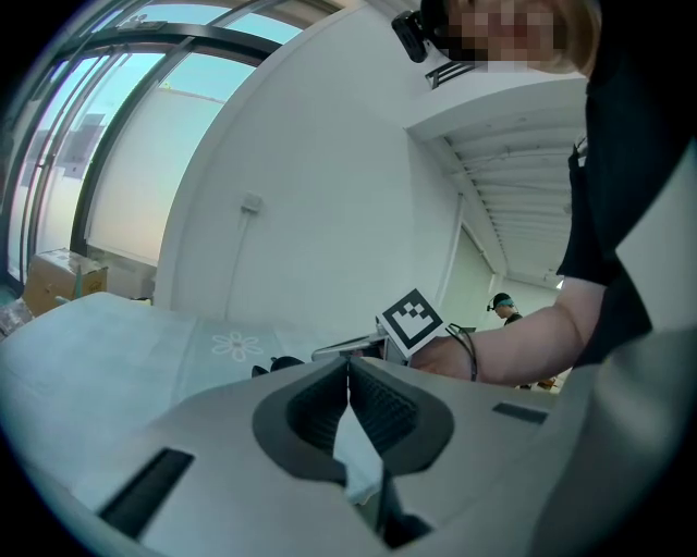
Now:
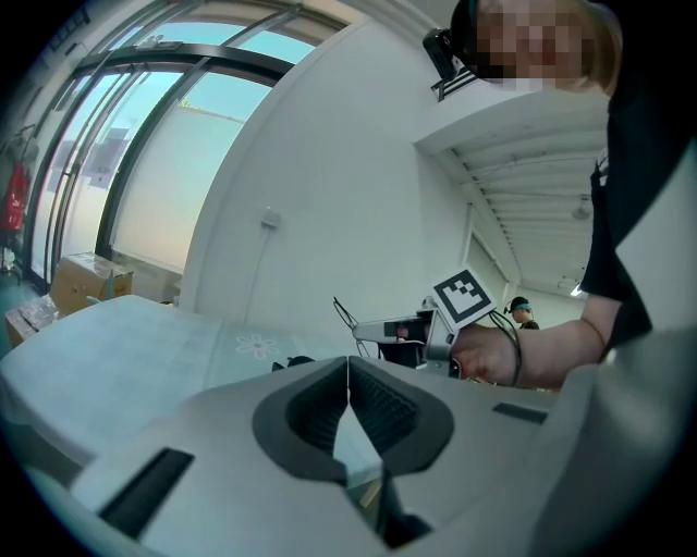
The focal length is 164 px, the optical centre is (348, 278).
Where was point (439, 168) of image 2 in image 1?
[430, 156]
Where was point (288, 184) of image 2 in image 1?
[270, 166]
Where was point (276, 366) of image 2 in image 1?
[256, 369]
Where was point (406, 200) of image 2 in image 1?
[397, 187]
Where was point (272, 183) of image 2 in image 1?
[254, 164]
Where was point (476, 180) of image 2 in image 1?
[467, 170]
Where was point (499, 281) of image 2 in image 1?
[486, 272]
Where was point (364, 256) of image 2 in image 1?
[352, 244]
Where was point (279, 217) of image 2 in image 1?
[261, 200]
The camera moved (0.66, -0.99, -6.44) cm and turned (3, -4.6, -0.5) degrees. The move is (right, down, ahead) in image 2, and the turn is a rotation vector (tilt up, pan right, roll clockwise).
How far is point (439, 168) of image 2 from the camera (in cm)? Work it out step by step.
In image 1: (430, 156)
Lens distortion: too large to triangulate
Estimated depth ≈ 138.0 cm
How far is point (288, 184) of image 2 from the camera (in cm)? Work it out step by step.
In image 1: (270, 166)
Lens distortion: too large to triangulate
Estimated depth ≈ 82.9 cm
